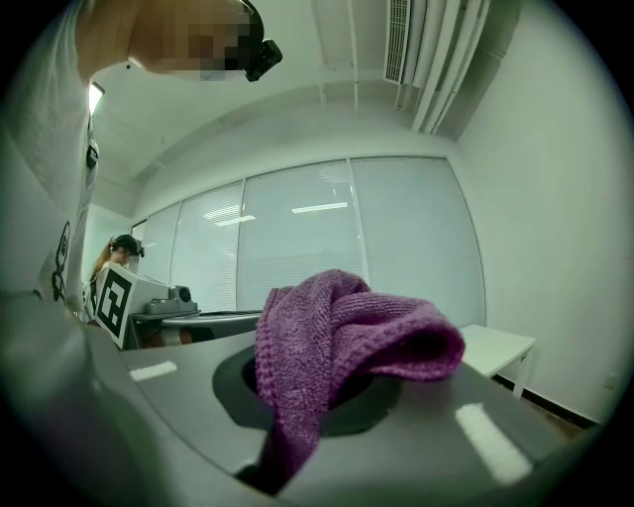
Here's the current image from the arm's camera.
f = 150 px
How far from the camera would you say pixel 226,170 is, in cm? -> 159.7 centimeters
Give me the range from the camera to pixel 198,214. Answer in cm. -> 156.8 centimeters
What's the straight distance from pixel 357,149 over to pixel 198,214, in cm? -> 197.2 centimeters
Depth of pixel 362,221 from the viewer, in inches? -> 47.4 inches
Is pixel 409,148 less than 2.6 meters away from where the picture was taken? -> yes
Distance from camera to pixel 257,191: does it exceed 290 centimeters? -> no
